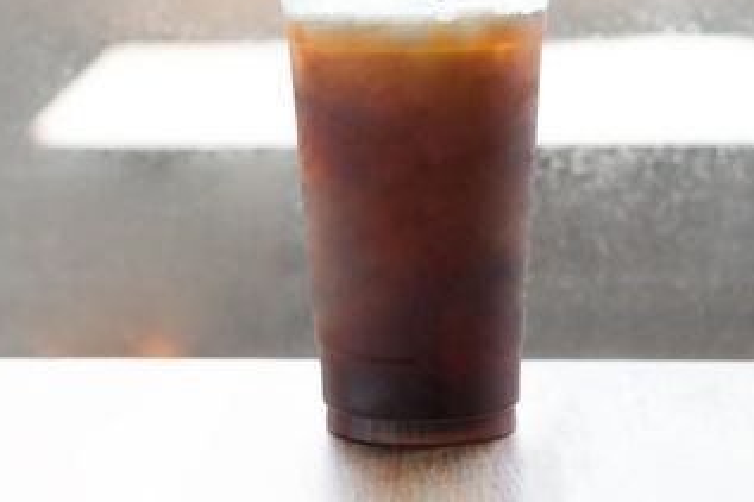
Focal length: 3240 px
Length of the straight line joining the cup base located at x=422, y=429 and the clear plastic cup located at x=417, y=122 (inches)? -> 3.6
What's the camera depth reading for the clear plastic cup located at x=417, y=122 (inches)? -> 37.3
Okay, and how long is the cup base located at x=422, y=429 (inches)? -> 2.2
What's the depth to the cup base located at x=422, y=429 (inches)? -> 37.8
